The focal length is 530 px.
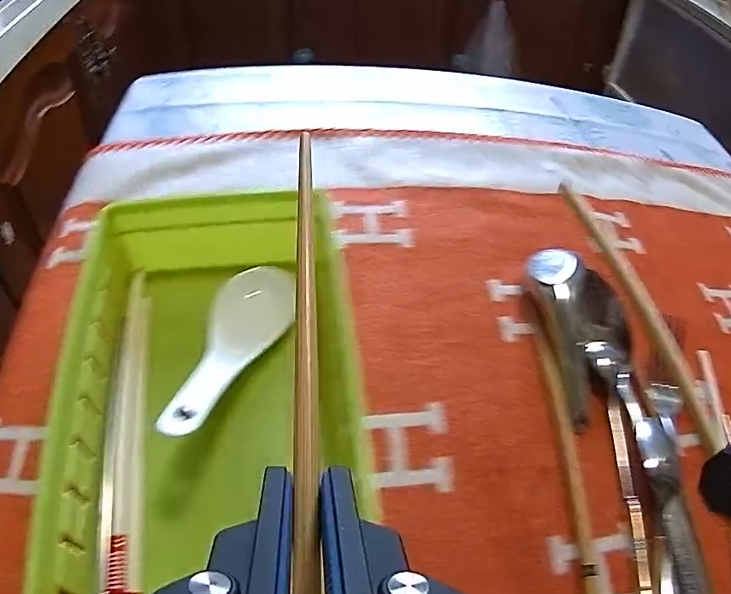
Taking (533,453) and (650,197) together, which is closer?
(533,453)

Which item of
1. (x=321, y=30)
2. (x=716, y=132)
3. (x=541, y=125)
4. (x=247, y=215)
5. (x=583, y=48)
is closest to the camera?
(x=247, y=215)

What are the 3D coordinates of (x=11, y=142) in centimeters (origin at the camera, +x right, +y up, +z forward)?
(-32.8, 15.9, 40.3)

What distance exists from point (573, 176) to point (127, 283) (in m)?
0.334

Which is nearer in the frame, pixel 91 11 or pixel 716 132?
pixel 91 11

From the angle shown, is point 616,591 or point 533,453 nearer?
point 616,591

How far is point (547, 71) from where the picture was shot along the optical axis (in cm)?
117.8

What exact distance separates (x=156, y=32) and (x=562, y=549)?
115.1 cm

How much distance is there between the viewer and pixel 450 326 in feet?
0.901

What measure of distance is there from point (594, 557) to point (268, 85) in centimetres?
44.9

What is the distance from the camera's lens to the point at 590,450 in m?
0.232

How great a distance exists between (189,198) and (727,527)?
13.01 inches

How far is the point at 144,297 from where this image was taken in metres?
0.264

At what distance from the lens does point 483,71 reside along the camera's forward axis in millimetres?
1123

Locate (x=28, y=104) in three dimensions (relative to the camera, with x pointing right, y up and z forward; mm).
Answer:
(-336, 211, 436)

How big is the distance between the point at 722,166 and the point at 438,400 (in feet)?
1.602

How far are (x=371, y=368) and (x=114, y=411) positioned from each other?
12.3 centimetres

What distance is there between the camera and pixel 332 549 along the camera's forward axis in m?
0.087

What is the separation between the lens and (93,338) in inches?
8.30

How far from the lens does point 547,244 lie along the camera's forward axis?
0.330m

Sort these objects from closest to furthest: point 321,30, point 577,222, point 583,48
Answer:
point 577,222 → point 321,30 → point 583,48

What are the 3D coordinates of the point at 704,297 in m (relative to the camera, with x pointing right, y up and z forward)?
(0.243, 0.007, 0.320)

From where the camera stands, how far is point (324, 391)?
0.718ft
